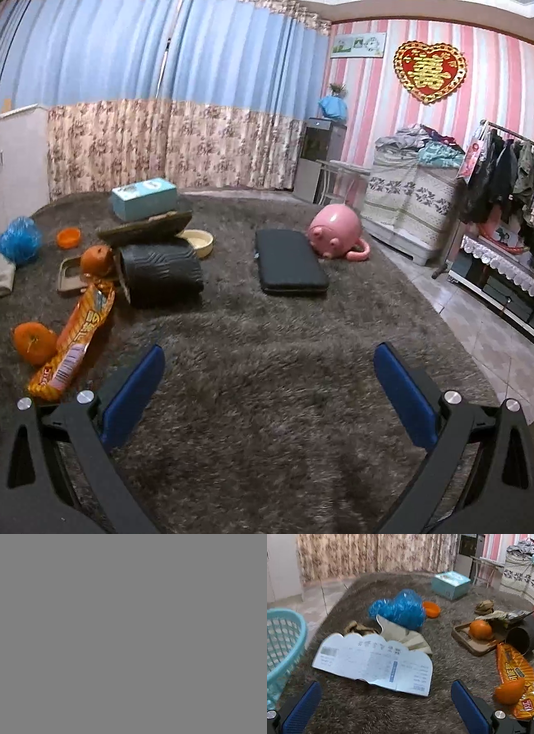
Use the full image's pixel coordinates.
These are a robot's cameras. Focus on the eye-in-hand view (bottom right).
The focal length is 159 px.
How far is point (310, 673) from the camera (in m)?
0.18
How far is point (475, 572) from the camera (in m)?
2.31
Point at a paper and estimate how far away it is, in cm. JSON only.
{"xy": [375, 664], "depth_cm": 17.2}
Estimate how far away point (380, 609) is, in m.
0.25
